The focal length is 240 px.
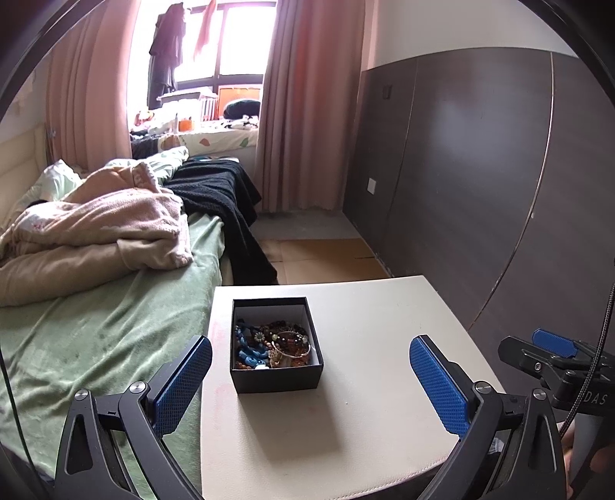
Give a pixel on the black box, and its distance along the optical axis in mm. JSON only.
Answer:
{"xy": [275, 375], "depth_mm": 237}

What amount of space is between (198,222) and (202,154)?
112.9 cm

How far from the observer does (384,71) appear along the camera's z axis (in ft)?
3.304

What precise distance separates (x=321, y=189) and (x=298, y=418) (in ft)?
5.371

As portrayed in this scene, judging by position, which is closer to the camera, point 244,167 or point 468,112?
point 468,112

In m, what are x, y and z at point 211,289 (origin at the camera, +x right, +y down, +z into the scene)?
(-0.196, 0.044, 0.444)

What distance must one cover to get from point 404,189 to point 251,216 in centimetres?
80.3

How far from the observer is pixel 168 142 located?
1.295m

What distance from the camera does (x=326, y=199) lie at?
1741 mm

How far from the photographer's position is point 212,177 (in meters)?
0.953

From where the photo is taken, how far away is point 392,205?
1.172m

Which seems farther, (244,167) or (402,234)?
(244,167)

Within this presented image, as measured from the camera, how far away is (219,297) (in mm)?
388

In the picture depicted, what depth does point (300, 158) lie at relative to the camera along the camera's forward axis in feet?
4.971

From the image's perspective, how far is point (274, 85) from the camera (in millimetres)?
1149

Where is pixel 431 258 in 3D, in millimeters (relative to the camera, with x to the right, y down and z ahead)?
(513, -38, 903)

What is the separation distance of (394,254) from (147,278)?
1113 mm

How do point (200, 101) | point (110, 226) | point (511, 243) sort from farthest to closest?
point (200, 101)
point (511, 243)
point (110, 226)
